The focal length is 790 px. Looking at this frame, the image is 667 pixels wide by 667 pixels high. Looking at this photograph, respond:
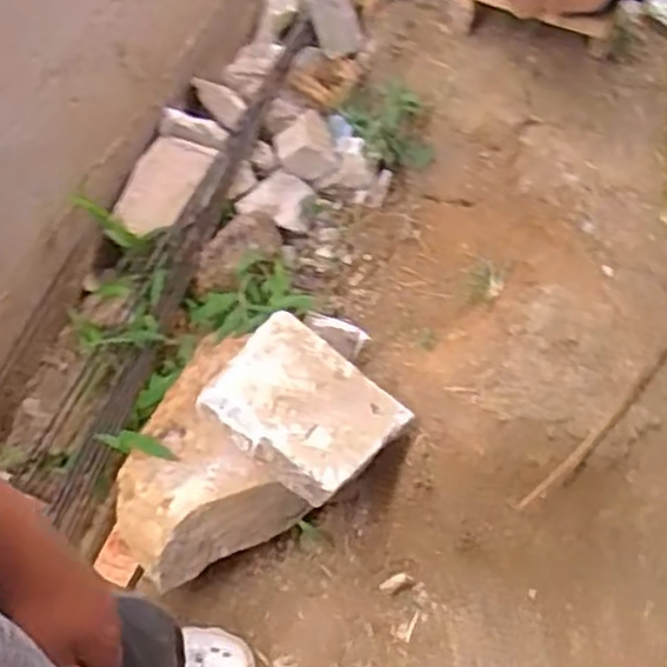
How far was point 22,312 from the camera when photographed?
1308 millimetres

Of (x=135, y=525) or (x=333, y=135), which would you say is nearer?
(x=135, y=525)

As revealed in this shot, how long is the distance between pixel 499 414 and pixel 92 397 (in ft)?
2.285

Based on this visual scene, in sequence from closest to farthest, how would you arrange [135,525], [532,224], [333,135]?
1. [135,525]
2. [532,224]
3. [333,135]

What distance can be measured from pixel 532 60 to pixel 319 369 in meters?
0.798

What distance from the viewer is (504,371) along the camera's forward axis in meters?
1.243

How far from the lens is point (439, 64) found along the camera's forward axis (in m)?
1.548

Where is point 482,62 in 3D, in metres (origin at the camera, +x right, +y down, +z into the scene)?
(0.294, -0.530, 1.544)

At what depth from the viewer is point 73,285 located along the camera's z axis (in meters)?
1.453

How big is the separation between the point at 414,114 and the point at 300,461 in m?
0.730

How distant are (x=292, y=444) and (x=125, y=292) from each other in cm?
48.9

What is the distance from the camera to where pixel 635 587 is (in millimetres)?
1198

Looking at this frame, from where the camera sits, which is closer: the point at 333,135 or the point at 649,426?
the point at 649,426

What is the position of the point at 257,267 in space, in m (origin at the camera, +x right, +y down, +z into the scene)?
(-0.132, -0.115, 1.403)

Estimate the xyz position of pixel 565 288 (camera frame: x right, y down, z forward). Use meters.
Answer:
(0.386, -0.074, 1.292)

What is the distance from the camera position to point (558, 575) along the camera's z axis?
120.6 cm

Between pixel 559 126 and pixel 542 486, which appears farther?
pixel 559 126

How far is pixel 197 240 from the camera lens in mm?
1421

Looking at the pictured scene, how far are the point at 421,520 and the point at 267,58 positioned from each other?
98.0 cm

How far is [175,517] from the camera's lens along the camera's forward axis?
1150 millimetres

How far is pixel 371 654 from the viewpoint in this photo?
3.987ft

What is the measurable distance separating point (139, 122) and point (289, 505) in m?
0.730

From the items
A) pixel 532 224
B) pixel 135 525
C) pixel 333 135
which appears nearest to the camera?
pixel 135 525
